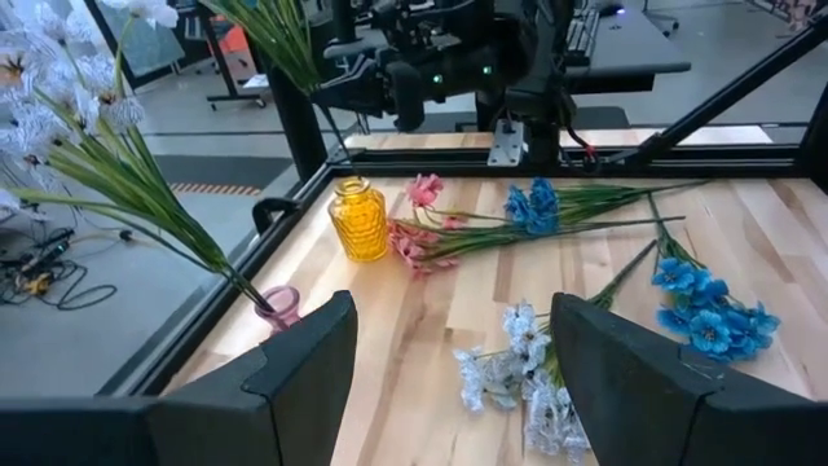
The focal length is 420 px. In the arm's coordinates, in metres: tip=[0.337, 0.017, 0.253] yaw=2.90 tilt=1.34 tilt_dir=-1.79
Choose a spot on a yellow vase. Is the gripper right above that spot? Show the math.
Yellow vase: at (357, 206)
Going straight down, the gripper lands: below the image
Error right in the image ≈ -0.105 m
Error up in the image ≈ 0.371 m
Image right, in the arm's axes = (cos(yaw), sin(yaw)) = (cos(2.90), sin(2.90)) = (-0.971, 0.239)
Image up, in the arm's axes = (-sin(yaw), cos(yaw)) = (-0.239, -0.971)
Move = error right * image right + error up * image up = -0.105 * (-0.971, 0.239) + 0.371 * (-0.239, -0.971) = (0.013, -0.385) m
Goal = tip + move = (0.337, 0.017) + (0.013, -0.385) = (0.350, -0.368) m
Distance to move = sqrt(0.013^2 + (-0.385)^2) = 0.385 m
Lined up (within 0.02 m)? 0.385 >= 0.02, so no
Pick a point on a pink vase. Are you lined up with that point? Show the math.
Pink vase: at (282, 295)
Going straight down, the gripper lands: below the image
Error right in the image ≈ -0.143 m
Error up in the image ≈ 0.188 m
Image right, in the arm's axes = (cos(yaw), sin(yaw)) = (cos(2.90), sin(2.90)) = (-0.971, 0.239)
Image up, in the arm's axes = (-sin(yaw), cos(yaw)) = (-0.239, -0.971)
Move = error right * image right + error up * image up = -0.143 * (-0.971, 0.239) + 0.188 * (-0.239, -0.971) = (0.094, -0.217) m
Goal = tip + move = (0.337, 0.017) + (0.094, -0.217) = (0.431, -0.200) m
Distance to move = sqrt(0.094^2 + (-0.217)^2) = 0.236 m
Lined up (within 0.02 m)? 0.236 >= 0.02, so no
